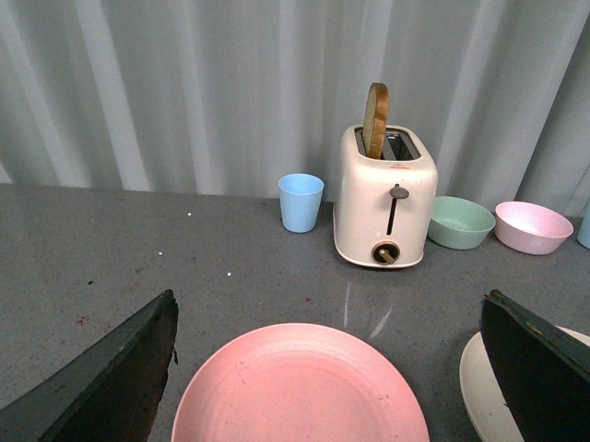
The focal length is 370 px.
What do the fingertips have to move, sideways, up/down and forward/back, to reach the pink plate @ [300, 388]? Roughly 3 mm left, 272 mm down and 172 mm forward.
